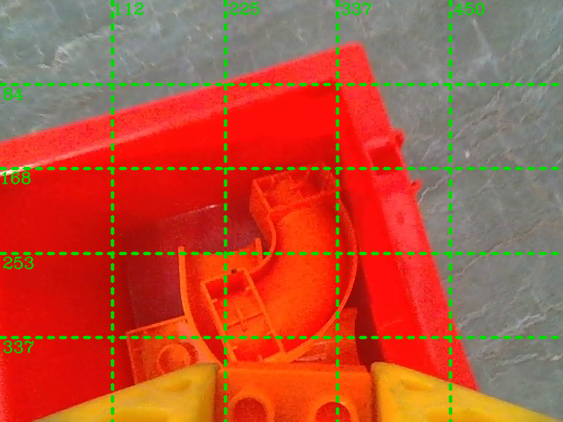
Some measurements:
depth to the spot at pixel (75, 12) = 221 mm
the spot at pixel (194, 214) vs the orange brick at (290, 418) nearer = the orange brick at (290, 418)
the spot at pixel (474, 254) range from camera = 174 mm
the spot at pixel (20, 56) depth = 219 mm
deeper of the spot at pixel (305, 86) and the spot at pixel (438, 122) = the spot at pixel (438, 122)
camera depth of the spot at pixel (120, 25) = 217 mm
